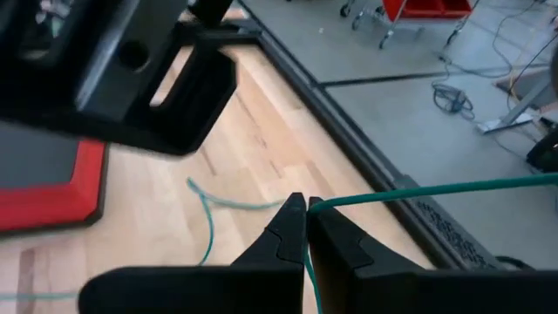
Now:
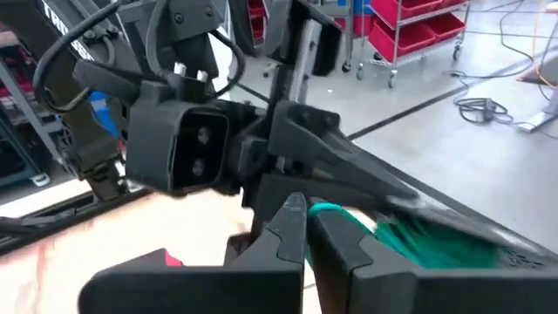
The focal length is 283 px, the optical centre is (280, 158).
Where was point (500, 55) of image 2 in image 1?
[486, 54]
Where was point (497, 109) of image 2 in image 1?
[465, 104]
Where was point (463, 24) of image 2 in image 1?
[470, 10]
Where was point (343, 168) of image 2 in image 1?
moved
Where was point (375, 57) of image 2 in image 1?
[377, 10]
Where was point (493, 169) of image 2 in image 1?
[442, 156]
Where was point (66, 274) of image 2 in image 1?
out of view
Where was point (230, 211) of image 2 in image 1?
hidden
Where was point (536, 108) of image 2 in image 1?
[496, 114]
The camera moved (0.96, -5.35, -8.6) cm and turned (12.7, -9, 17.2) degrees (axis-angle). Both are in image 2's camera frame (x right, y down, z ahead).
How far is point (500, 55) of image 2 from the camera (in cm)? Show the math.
In image 1: (486, 54)
Lens distortion: small
Corrected for the turn = (486, 54) rotated by (-12.7, 9, -17.2) degrees = (506, 48)
Shift in y = 48 − 55 = -7 px, too small to triangulate
Depth ≈ 320.4 cm
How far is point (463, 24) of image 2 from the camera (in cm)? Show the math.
In image 1: (470, 10)
Lens distortion: small
Corrected for the turn = (470, 10) rotated by (-12.7, 9, -17.2) degrees = (470, 17)
Shift in x = 470 − 463 = 7 px, too small to triangulate
Depth ≈ 306.0 cm
